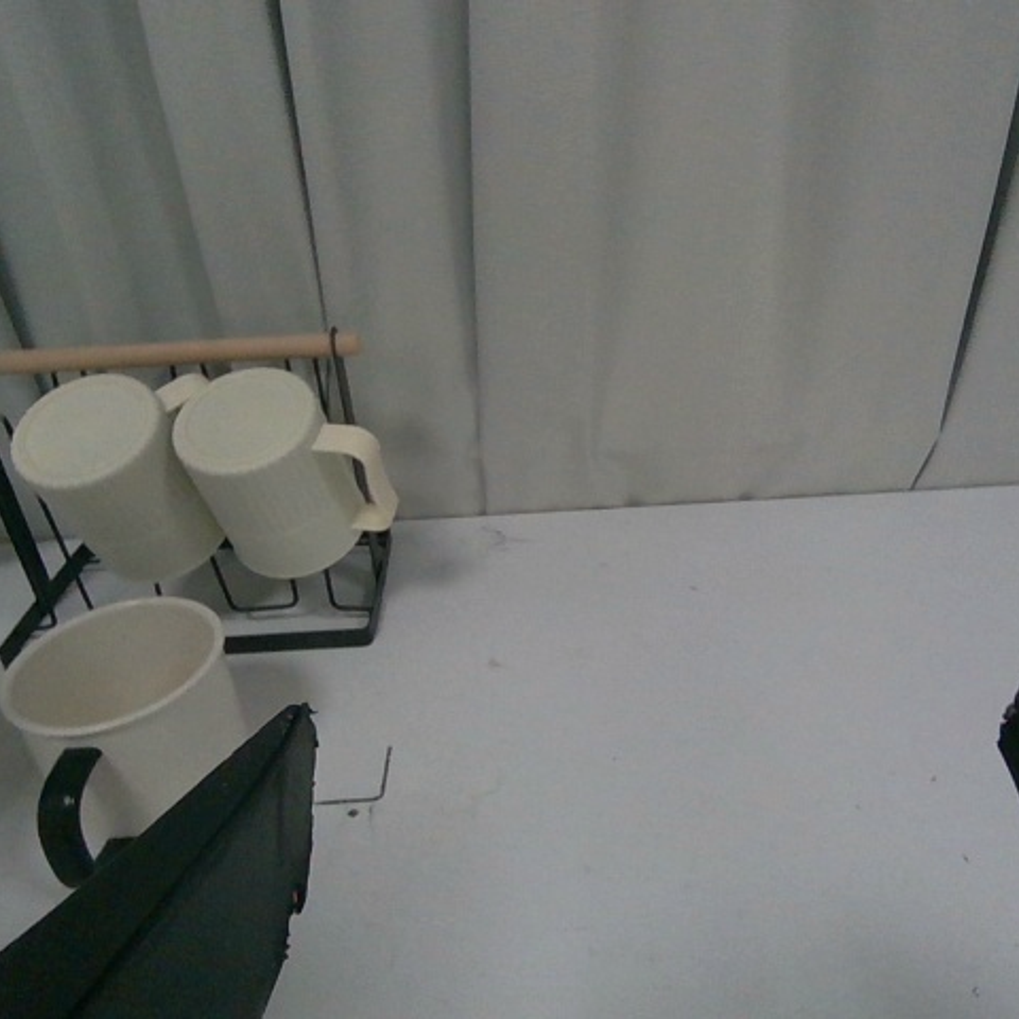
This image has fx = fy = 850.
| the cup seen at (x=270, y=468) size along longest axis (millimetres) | 115 |
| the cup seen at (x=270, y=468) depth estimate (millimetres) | 415 |
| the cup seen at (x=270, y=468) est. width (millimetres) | 82 |
